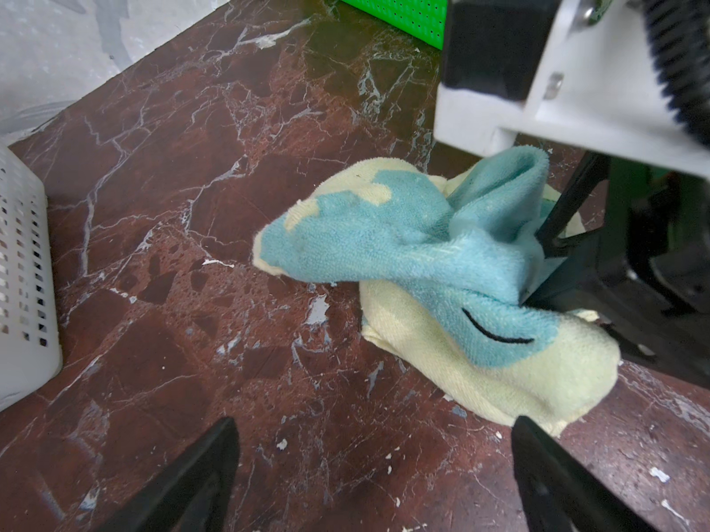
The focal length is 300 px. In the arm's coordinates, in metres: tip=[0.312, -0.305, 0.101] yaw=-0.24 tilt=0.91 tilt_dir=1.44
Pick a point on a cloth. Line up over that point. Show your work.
Cloth: at (439, 248)
Going straight down, the gripper lands at: (392, 426)
Offset right in the image ≈ 0.028 m
Offset up in the image ≈ 0.067 m
Image right, in the arm's axes = (cos(yaw), sin(yaw)) = (cos(-0.24), sin(-0.24)) = (0.971, -0.238)
Image up, in the arm's axes = (-sin(yaw), cos(yaw)) = (0.238, 0.971)
Move = offset right × image right + offset up × image up = 0.028 × (0.971, -0.238) + 0.067 × (0.238, 0.971) = (0.043, 0.058) m
Target = tip + move = (0.312, -0.305) + (0.043, 0.058) = (0.355, -0.247) m
Distance to move = √(0.043² + 0.058²) = 0.072 m
Lined up already (within 0.02 m)? 0.072 ≥ 0.02, so no
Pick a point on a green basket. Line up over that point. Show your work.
Green basket: at (427, 19)
Going straight down, the gripper lands at: (392, 426)
Offset right in the image ≈ 0.042 m
Offset up in the image ≈ 0.294 m
Image right, in the arm's axes = (cos(yaw), sin(yaw)) = (cos(-0.24), sin(-0.24)) = (0.971, -0.238)
Image up, in the arm's axes = (-sin(yaw), cos(yaw)) = (0.238, 0.971)
Move = offset right × image right + offset up × image up = 0.042 × (0.971, -0.238) + 0.294 × (0.238, 0.971) = (0.111, 0.275) m
Target = tip + move = (0.312, -0.305) + (0.111, 0.275) = (0.423, -0.030) m
Distance to move = √(0.111² + 0.275²) = 0.297 m
Lined up already (within 0.02 m)? 0.297 ≥ 0.02, so no
